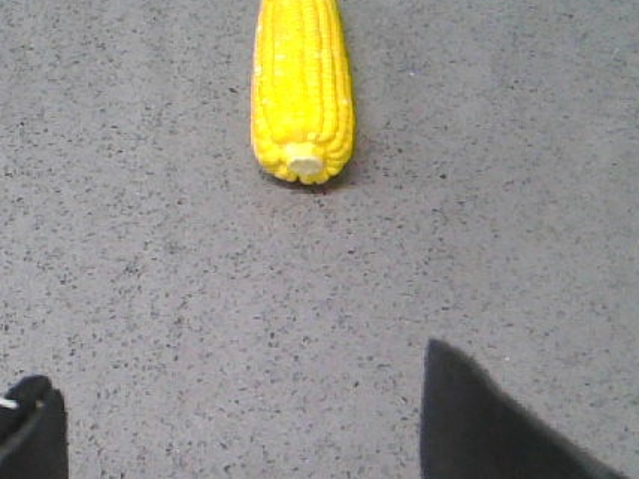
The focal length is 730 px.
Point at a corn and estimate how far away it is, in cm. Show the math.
Pixel: (302, 64)
Endpoints: (253, 67), (350, 67)
Size in the image = 350 - 253 = 97 px
Real size ≈ 5.0 cm
Distance = focal length · real size / size in the image = 730 · 5.0 / 97 = 37.6 cm
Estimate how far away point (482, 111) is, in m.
0.415
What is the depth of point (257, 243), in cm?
35.2
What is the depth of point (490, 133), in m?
0.404
